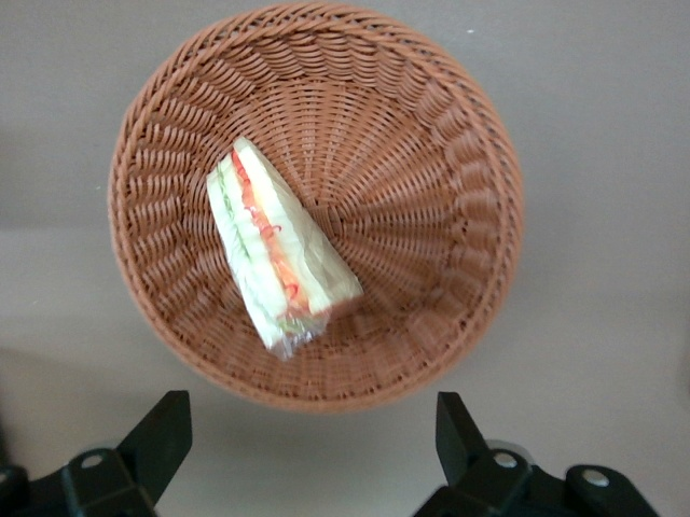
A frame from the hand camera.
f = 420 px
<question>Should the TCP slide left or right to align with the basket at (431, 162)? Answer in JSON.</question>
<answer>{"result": "right"}</answer>
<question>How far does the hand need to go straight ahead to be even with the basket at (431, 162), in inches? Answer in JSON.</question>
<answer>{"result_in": 6.8}</answer>
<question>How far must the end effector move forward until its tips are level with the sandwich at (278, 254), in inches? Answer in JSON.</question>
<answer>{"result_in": 3.7}</answer>
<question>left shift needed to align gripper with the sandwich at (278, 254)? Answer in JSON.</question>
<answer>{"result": true}</answer>
